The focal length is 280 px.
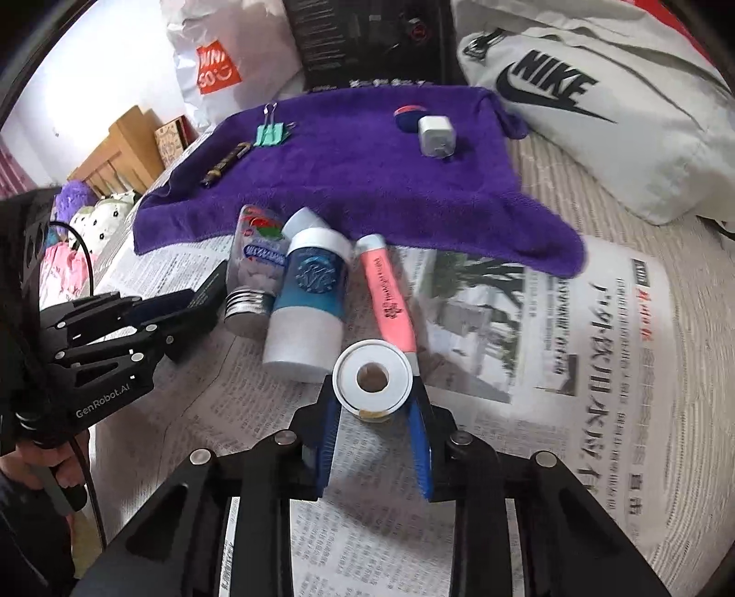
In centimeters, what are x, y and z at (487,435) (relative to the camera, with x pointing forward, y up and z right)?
(11.3, -5.6, 5.2)

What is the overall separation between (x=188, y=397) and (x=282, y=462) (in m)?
0.12

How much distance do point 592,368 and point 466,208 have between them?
0.360ft

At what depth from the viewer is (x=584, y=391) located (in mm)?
111

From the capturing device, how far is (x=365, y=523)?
97 millimetres

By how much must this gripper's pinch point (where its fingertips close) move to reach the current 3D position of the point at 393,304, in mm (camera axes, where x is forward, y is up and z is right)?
(12, 41, 9)

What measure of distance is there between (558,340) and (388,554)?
13.4cm

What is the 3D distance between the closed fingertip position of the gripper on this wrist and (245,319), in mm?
75

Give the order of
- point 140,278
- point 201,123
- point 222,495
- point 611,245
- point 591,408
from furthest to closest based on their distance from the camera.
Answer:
1. point 201,123
2. point 140,278
3. point 611,245
4. point 591,408
5. point 222,495

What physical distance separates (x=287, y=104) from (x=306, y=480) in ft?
1.26

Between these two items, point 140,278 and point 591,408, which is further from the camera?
point 140,278

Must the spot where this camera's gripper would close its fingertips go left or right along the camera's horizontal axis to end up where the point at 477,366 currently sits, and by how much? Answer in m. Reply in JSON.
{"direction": "right", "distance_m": 0.050}

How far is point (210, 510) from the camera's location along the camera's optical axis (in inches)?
1.91

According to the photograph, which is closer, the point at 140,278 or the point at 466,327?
the point at 466,327

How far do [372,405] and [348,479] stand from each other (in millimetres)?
45

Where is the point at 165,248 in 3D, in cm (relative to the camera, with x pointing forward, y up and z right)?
(22.4, 6.5, -21.1)

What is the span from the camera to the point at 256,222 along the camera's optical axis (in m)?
0.16

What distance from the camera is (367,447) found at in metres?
0.12

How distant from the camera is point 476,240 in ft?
0.49

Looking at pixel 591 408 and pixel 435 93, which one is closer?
pixel 591 408

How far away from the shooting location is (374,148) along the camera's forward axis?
226 mm

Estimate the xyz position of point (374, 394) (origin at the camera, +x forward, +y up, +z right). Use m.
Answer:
(0.098, -0.029, 0.000)

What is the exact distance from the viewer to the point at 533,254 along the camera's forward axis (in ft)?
0.46

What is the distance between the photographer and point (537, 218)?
0.406 ft

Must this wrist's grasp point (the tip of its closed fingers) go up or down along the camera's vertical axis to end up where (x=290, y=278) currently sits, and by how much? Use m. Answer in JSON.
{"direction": "up", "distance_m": 0.053}

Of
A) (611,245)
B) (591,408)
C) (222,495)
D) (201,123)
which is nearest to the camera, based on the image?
(222,495)

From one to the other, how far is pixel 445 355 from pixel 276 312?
84mm
